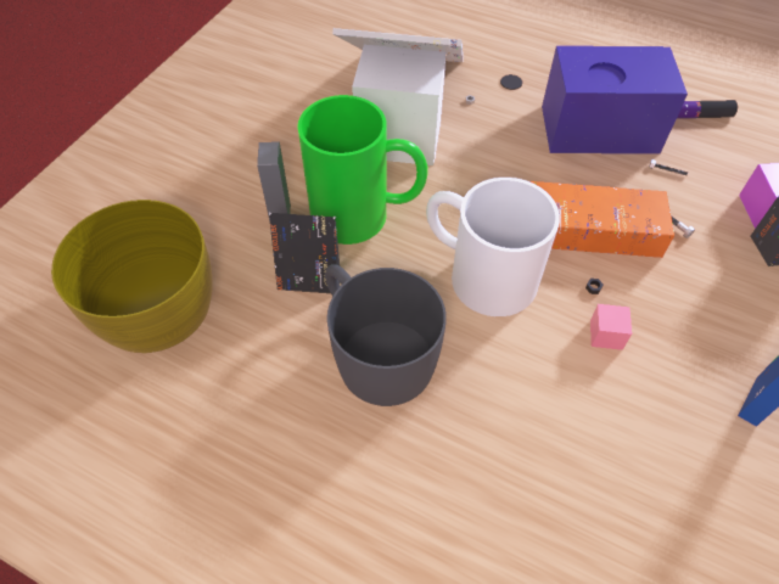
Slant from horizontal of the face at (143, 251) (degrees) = 75
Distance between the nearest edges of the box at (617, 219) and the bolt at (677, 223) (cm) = 0.6
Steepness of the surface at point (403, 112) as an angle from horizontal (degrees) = 90
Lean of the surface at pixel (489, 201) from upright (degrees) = 0
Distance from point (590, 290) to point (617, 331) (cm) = 6.0
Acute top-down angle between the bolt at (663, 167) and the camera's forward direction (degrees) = 68
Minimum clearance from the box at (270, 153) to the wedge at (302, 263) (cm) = 5.1
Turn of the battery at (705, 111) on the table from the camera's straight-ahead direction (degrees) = 88
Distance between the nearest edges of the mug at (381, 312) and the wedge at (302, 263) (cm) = 1.5
